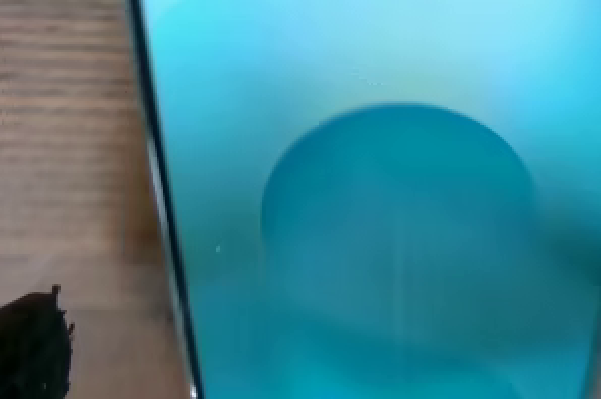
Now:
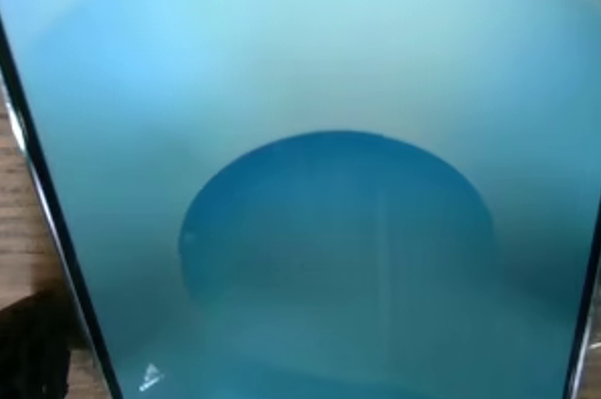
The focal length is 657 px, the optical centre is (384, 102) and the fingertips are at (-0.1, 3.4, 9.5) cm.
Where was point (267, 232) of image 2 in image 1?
[340, 193]
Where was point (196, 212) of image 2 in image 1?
[280, 173]
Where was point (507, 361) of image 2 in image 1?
[537, 324]
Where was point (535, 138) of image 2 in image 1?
[578, 120]
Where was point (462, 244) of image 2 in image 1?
[506, 212]
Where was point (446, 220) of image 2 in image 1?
[494, 188]
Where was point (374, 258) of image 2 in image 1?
[429, 222]
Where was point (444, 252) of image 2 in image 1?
[491, 219]
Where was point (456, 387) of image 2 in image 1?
[490, 348]
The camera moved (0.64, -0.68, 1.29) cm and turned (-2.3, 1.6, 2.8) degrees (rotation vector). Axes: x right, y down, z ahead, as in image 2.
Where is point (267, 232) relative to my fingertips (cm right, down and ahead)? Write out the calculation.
Match in image 1: (340, 193)
Lens distortion: small
Without the rotation = (340, 193) rotated by (2.3, -1.6, -2.8) degrees = (326, 169)
Shift in y = 169 - 232 = -63 px
Pixels from centre = 169 - 102 = 67 px
Depth = (focal length × move down - pixels from centre × move ahead) / shift = (657 × (-0.68) - 67 × 1.29) / (-63) = (-446.76 - 86.43) / (-63) = -533.19 / (-63) = 8.5 cm
Right of the camera = (x - centre x) × depth / focal length = (267 - 384) × 8.5 / 657 = -1.5 cm
Down from the camera = (y - centre y) × depth / focal length = (232 - 102) × 8.5 / 657 = 1.7 cm
Offset = (right, down, depth) - fingertips = (-1.5, 1.7, 8.5) - (-0.1, 3.4, 9.5) = (-1.4, -1.7, -1.0) cm
Is that point where the fingertips would close? no
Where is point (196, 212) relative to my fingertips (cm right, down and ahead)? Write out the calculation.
Match in image 1: (280, 173)
Lens distortion: small
Without the rotation = (280, 173) rotated by (2.3, -1.6, -2.8) degrees = (264, 152)
Shift in x = 264 - 196 = 68 px
Pixels from centre = 264 - 384 = -120 px
Depth = (focal length × move right - pixels from centre × move ahead) / shift = (657 × 0.64 - (-120) × 1.29) / 68 = (420.48 - (-154.8)) / 68 = 575.28 / 68 = 8.5 cm
Right of the camera = (x - centre x) × depth / focal length = (196 - 384) × 8.5 / 657 = -2.4 cm
Down from the camera = (y - centre y) × depth / focal length = (212 - 102) × 8.5 / 657 = 1.4 cm
Offset = (right, down, depth) - fingertips = (-2.4, 1.4, 8.5) - (-0.1, 3.4, 9.5) = (-2.3, -2.0, -1.0) cm
Is that point where the fingertips would close? no
